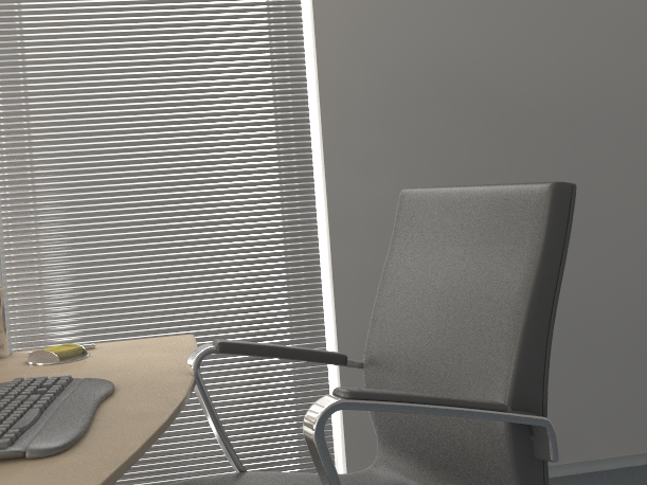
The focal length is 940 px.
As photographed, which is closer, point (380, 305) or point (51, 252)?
point (380, 305)

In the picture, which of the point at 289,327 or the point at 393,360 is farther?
the point at 289,327

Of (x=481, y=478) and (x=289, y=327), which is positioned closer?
(x=481, y=478)

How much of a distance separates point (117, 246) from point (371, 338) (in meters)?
1.41

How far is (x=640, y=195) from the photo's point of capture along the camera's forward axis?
3.33 metres

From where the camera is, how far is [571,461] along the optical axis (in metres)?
3.33

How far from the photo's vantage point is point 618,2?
3.28 m

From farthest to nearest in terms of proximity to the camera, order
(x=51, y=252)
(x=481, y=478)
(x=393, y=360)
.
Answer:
(x=51, y=252), (x=393, y=360), (x=481, y=478)

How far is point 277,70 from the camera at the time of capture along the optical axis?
123 inches

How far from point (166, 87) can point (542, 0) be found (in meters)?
1.33

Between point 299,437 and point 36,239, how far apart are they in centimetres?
109

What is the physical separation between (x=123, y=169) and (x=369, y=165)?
2.66 ft

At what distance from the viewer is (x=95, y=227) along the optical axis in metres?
3.03

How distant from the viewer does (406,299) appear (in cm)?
179

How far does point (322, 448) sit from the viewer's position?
1.27 metres

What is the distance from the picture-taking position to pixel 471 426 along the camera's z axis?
1.55 meters

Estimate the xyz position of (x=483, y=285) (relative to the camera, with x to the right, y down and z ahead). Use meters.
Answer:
(0.27, 0.07, 1.58)

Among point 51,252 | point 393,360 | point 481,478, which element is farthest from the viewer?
point 51,252

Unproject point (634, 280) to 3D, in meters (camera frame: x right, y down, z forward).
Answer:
(1.09, 0.13, 3.34)

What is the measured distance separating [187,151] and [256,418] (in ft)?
3.01

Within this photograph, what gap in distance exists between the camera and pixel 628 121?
3.31 meters

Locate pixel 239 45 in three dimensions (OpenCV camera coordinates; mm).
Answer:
(-279, -658, 3092)

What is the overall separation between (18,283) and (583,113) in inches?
78.3
